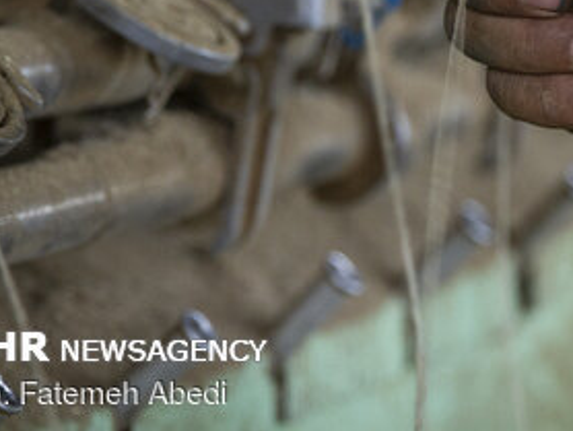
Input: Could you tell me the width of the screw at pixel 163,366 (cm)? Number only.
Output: 1.1
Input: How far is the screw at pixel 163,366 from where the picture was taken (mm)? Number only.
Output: 749
